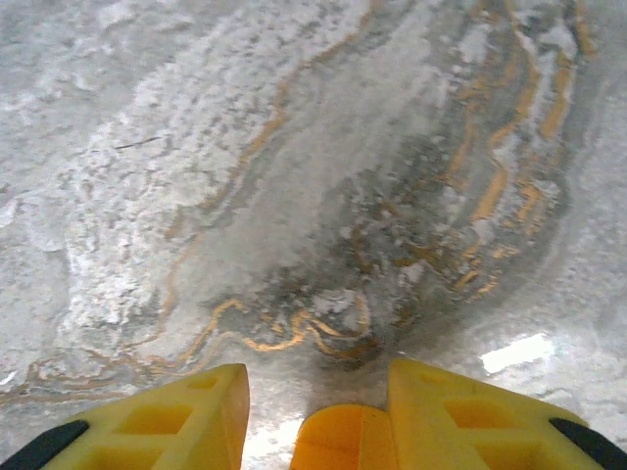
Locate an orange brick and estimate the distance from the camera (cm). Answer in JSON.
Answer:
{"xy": [338, 441], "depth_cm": 10.0}

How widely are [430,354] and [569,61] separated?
0.078 meters

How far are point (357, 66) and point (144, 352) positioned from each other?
104 mm

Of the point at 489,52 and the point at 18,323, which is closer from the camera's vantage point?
the point at 489,52

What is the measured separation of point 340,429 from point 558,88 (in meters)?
0.101

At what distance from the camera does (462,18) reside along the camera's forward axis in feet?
0.283

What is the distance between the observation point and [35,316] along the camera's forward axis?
125mm

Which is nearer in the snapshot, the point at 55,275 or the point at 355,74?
the point at 355,74

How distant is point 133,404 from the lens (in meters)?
0.070

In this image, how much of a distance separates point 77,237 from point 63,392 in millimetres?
56

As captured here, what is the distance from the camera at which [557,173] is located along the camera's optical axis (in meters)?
0.089

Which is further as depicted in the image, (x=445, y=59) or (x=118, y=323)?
(x=118, y=323)

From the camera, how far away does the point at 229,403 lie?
7.6 cm

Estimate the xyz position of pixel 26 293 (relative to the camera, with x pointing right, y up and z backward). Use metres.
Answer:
(-0.094, -0.019, -0.123)

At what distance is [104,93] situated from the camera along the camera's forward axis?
105 mm

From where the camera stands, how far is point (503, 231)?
0.094m

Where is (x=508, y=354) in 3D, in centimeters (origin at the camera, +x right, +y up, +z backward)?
(5.1, -3.2, -10.0)

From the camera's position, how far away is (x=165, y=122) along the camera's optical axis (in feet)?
0.339
